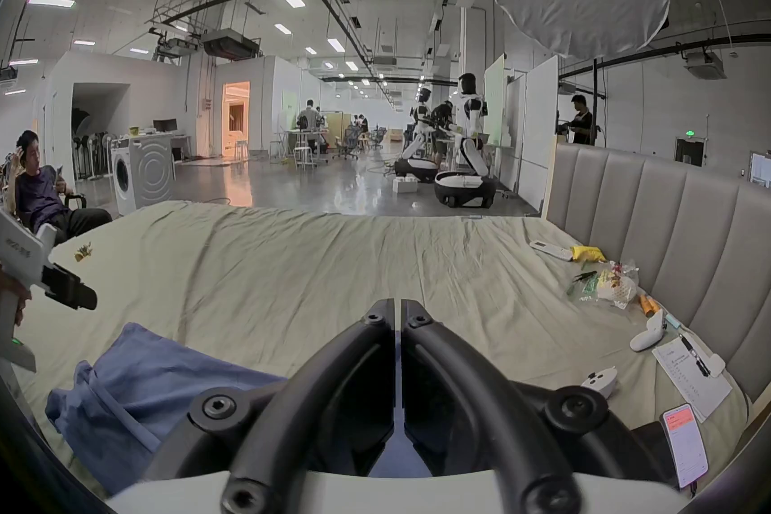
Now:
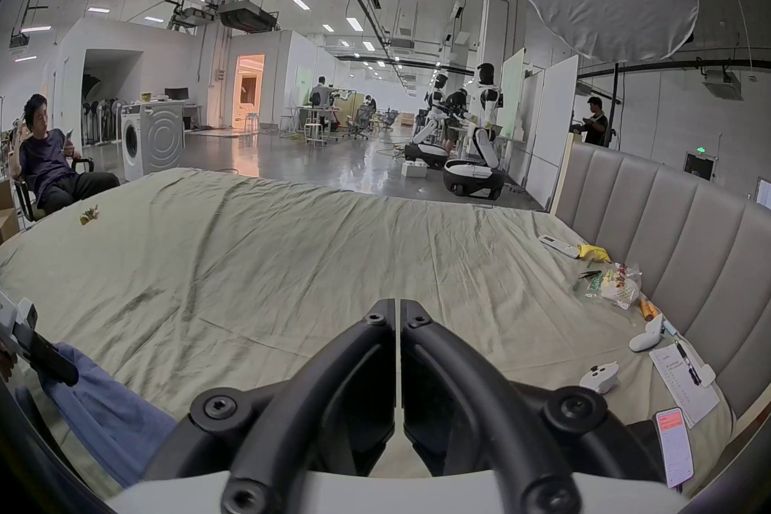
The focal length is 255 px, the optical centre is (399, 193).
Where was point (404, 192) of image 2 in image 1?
[395, 209]
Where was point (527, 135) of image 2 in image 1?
[515, 139]
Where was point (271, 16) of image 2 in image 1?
[254, 42]
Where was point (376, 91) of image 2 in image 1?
[364, 110]
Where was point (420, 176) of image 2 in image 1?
[411, 191]
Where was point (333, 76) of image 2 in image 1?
[319, 98]
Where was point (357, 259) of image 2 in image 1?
[343, 282]
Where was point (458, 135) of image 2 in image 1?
[446, 147]
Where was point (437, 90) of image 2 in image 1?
[421, 104]
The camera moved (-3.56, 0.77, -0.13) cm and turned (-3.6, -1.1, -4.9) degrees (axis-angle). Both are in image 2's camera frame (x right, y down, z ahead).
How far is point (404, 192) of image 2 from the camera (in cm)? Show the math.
In image 1: (395, 209)
Lens distortion: small
Corrected for the turn = (395, 209) rotated by (3.6, 1.1, 4.9) degrees = (399, 193)
Shift in x = 399 − 404 = -5 px, too small to triangulate
Depth ≈ 280.7 cm
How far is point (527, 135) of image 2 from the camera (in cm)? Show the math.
In image 1: (515, 139)
Lens distortion: too large to triangulate
Depth ≈ 337.2 cm
